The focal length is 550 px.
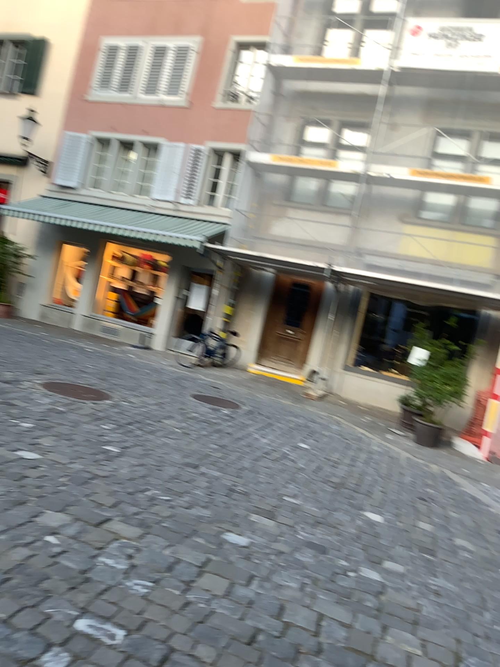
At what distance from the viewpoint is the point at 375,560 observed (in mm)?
3393

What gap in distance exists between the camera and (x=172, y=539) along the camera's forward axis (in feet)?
9.73

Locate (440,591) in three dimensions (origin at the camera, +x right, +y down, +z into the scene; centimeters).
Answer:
(110, 153, 318)

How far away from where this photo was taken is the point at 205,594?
8.15 feet

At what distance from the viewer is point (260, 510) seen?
379cm

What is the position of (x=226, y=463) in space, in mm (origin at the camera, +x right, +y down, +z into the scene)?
(-195, 1188, 4773)

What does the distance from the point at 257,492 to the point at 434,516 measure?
168 cm

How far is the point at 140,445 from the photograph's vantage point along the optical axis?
4.64m

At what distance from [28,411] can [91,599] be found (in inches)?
113

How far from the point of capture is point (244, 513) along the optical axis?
3.66m

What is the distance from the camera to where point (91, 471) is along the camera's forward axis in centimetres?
367

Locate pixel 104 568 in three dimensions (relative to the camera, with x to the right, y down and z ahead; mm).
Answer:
(-653, 1088, 2488)

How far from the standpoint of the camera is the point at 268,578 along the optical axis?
2791 mm

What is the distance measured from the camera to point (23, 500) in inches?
117
